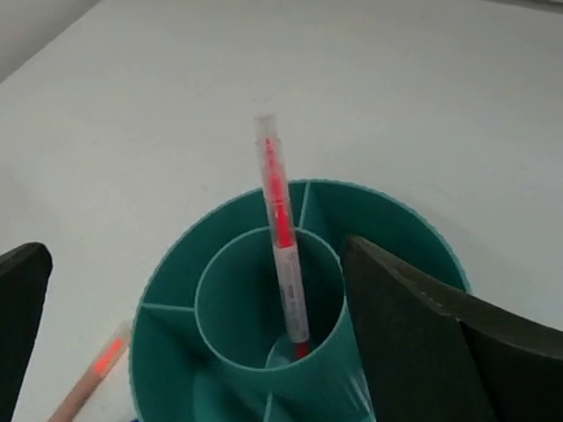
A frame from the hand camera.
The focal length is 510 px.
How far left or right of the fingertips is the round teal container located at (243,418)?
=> 2.1 centimetres right
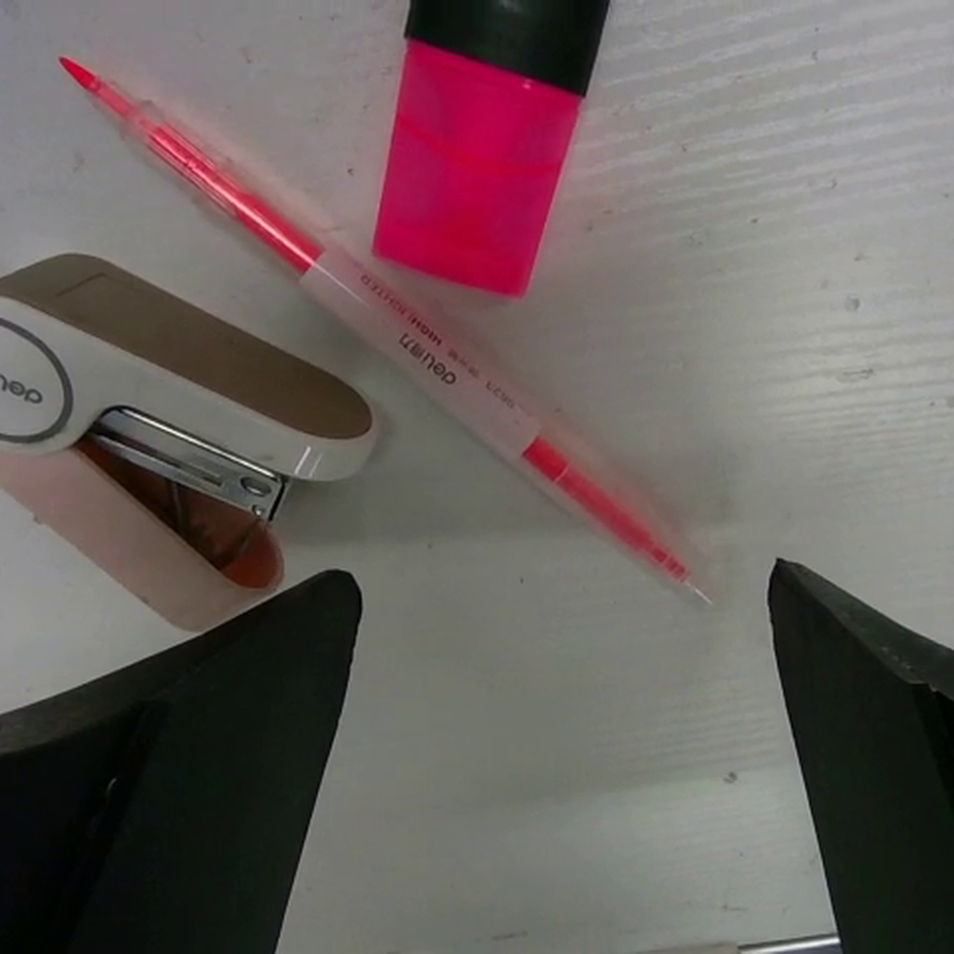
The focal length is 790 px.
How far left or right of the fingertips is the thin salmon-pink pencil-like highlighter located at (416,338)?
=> 2.5 centimetres left
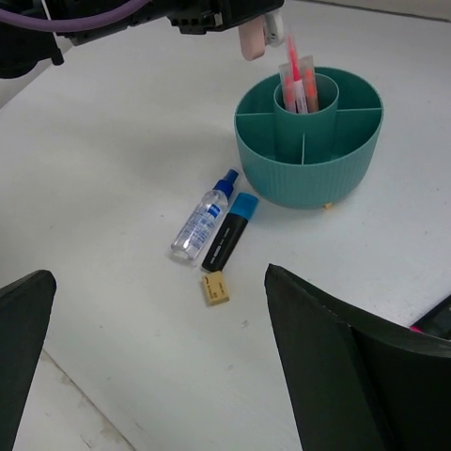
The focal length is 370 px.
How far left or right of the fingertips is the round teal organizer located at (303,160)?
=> 13.4 centimetres right
